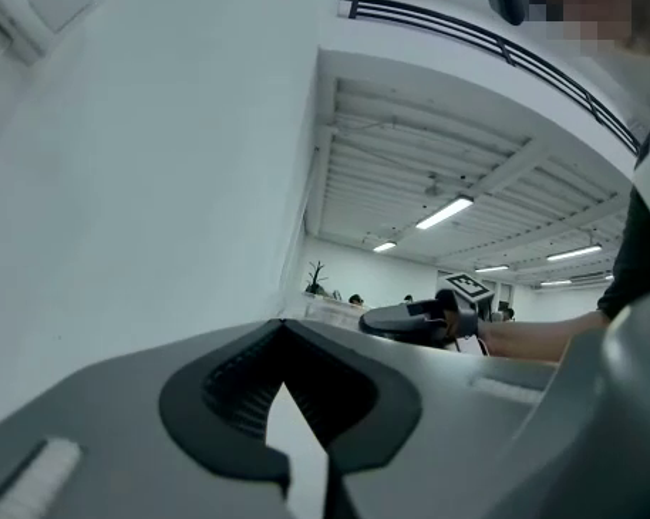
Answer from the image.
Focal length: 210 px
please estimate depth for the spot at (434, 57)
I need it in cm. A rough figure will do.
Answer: Close to 91 cm.
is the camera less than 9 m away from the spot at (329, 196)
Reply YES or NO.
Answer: YES
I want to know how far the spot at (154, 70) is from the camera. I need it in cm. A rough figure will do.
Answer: Its depth is about 15 cm.
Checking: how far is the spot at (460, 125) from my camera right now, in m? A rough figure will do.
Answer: I'd estimate 1.54 m.
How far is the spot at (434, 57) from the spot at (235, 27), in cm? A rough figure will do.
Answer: Close to 131 cm.
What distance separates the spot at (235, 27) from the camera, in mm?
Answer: It's about 252 mm away.
